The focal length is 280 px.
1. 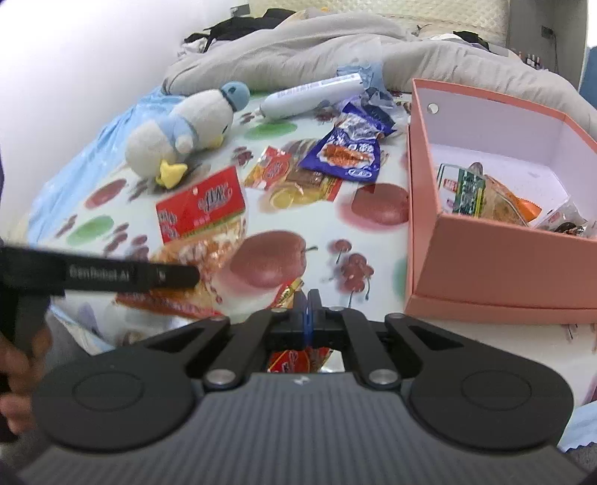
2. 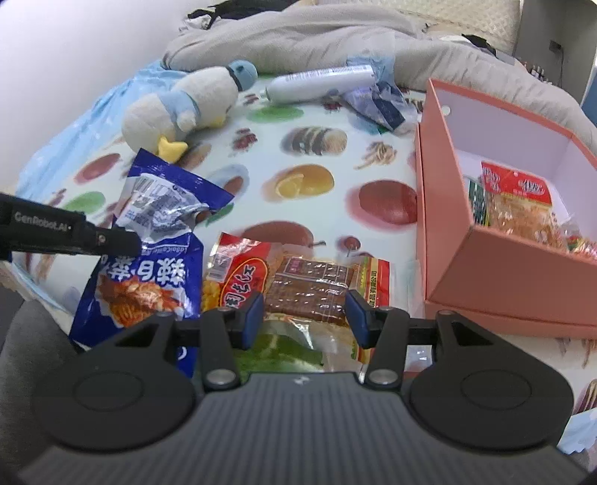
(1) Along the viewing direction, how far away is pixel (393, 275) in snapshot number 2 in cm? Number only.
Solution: 25.8
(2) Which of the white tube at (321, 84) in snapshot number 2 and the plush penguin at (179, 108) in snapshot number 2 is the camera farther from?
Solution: white tube
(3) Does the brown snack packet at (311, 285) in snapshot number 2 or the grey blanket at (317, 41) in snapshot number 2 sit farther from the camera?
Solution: grey blanket
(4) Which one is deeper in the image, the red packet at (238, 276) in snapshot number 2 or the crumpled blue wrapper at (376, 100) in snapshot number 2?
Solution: crumpled blue wrapper
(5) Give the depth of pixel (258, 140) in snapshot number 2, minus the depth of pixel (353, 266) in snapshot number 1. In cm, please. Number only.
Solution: 15.4
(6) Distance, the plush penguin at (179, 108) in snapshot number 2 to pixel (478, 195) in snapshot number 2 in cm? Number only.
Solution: 41.9
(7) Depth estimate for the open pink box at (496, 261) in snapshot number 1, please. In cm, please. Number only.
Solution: 15.4
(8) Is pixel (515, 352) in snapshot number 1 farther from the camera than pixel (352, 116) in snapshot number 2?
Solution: No.
